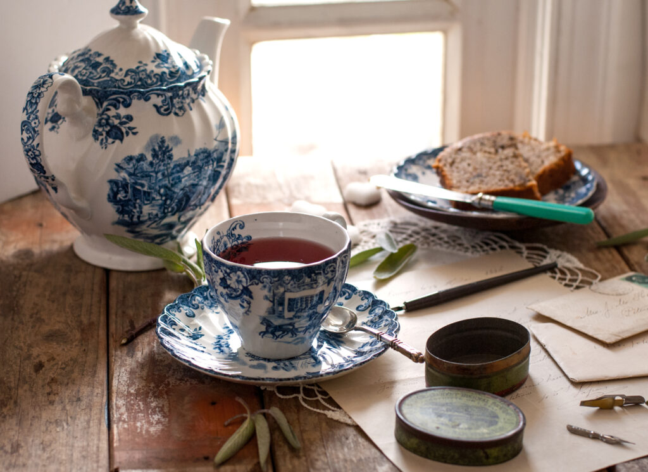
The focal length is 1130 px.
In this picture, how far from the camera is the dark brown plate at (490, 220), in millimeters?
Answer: Around 836 mm
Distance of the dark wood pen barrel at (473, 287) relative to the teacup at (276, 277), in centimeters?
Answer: Around 18.9 cm
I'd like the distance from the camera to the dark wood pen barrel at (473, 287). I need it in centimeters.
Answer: Around 78.2 cm
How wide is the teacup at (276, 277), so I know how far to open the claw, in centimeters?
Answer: Around 8.7 cm
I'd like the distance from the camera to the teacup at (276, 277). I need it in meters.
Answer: Around 0.647 m
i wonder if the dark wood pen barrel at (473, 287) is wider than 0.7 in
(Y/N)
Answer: N
